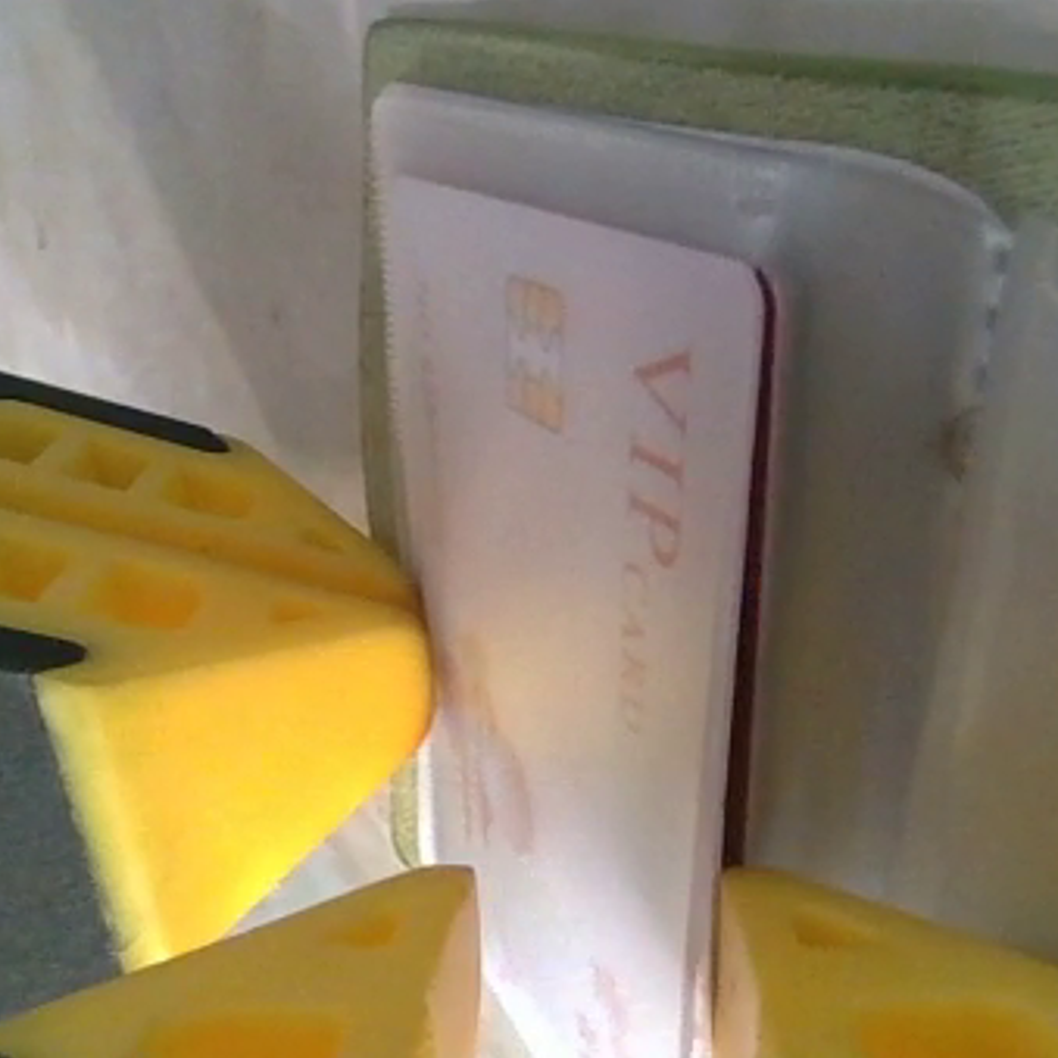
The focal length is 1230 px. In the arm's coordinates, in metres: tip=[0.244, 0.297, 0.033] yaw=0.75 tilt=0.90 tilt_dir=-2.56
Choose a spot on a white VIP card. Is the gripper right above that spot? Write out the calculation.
White VIP card: at (575, 360)
Going straight down, the gripper lands at: (679, 883)
Error right in the picture ≈ -0.013 m
Error up in the picture ≈ 0.041 m
Picture right, in the arm's axes = (cos(yaw), sin(yaw)) = (cos(0.75), sin(0.75)) = (0.732, 0.682)
Picture up, in the arm's axes = (-sin(yaw), cos(yaw)) = (-0.682, 0.732)
Move = error right × picture right + error up × picture up = -0.013 × (0.732, 0.682) + 0.041 × (-0.682, 0.732) = (-0.037, 0.021) m
Goal = tip + move = (0.244, 0.297) + (-0.037, 0.021) = (0.207, 0.318) m
Distance to move = √((-0.037)² + 0.021²) = 0.043 m
Lined up (within 0.02 m)? 0.043 ≥ 0.02, so no
